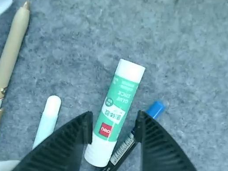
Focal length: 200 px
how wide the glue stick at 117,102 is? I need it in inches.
0.7
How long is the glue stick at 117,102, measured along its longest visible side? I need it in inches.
3.2
